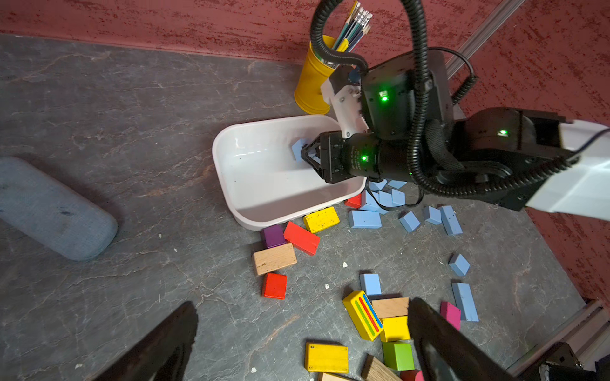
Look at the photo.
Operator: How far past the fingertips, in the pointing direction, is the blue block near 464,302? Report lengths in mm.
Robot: 200 millimetres
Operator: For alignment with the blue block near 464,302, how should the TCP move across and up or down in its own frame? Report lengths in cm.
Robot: 30.0 centimetres right / 26.5 centimetres down
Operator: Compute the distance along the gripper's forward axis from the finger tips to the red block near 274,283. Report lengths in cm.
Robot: 14.7 centimetres
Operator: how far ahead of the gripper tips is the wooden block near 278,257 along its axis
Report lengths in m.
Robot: 0.174 metres
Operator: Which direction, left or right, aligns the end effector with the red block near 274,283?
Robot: left
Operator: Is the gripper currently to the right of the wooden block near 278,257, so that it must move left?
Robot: yes
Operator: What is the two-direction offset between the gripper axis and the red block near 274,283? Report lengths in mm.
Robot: 39 millimetres left / 155 millimetres down
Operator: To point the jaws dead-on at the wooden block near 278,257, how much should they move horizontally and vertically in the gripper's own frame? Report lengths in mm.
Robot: 35 millimetres left / 136 millimetres down
